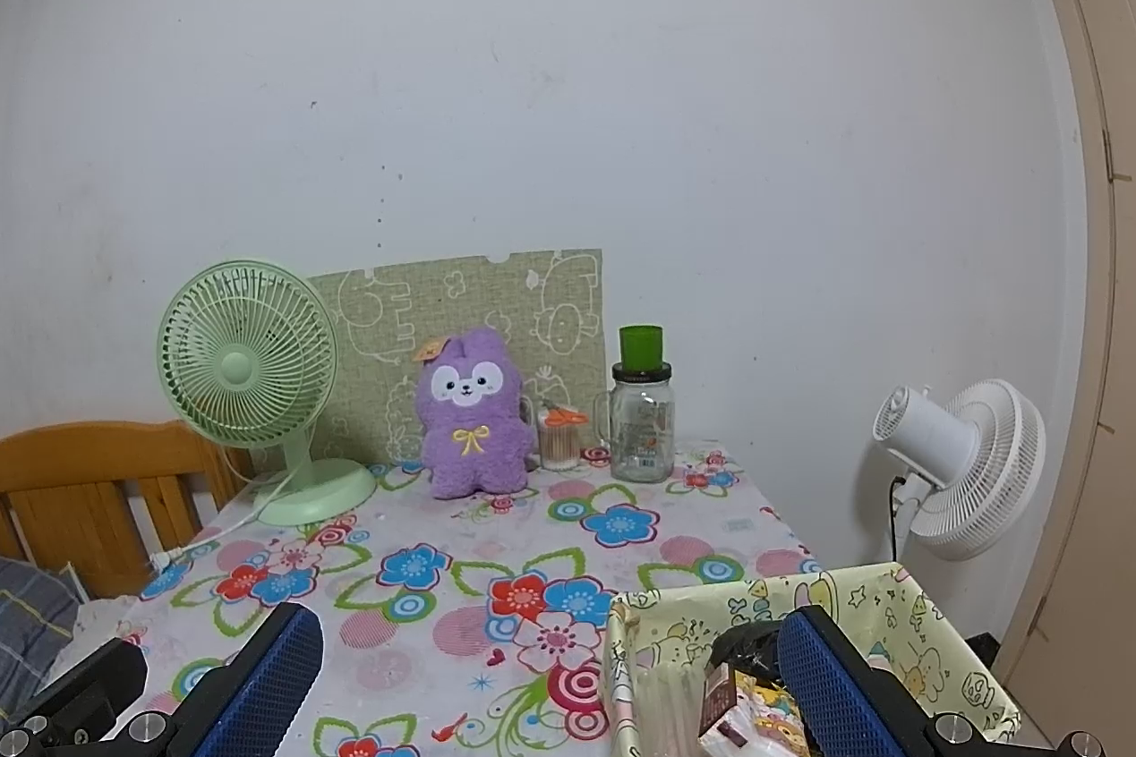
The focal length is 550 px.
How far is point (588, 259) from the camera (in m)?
0.72
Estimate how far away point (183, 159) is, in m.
0.62
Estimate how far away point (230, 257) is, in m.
0.68
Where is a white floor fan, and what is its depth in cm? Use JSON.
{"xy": [973, 458], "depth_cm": 62.5}
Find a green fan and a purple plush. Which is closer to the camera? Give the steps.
Green fan: pixel (247, 333), depth ≈ 51.0 cm
Purple plush: pixel (465, 398), depth ≈ 67.2 cm
Depths: 51.0 < 67.2
Answer: green fan
